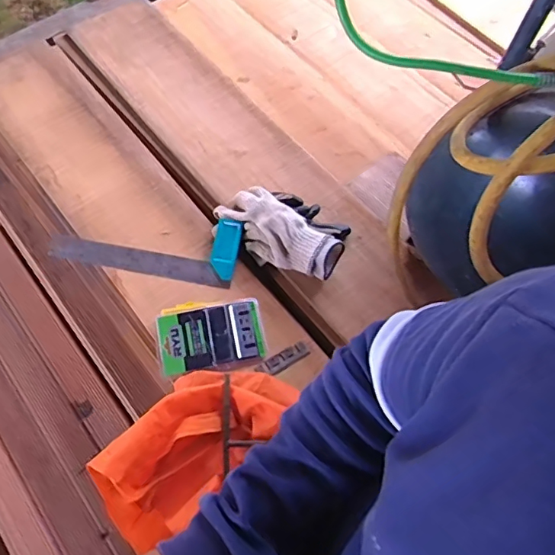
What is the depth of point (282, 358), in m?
0.732
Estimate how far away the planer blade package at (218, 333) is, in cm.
73.9
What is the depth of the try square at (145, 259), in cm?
80.5
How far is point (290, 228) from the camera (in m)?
0.767
